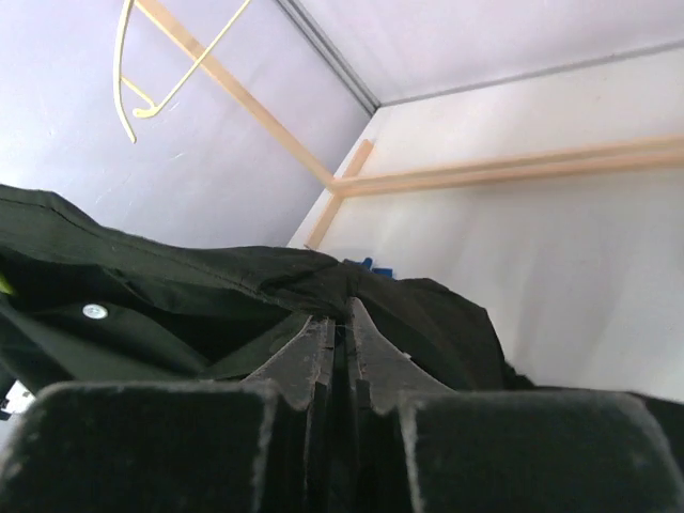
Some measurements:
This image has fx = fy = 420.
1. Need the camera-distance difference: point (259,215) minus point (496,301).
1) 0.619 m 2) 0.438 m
2)
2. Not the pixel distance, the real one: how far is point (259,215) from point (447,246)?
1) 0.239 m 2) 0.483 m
2)
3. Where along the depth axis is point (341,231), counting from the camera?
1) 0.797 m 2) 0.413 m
1)
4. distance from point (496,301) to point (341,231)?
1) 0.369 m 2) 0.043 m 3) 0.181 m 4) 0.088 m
1)
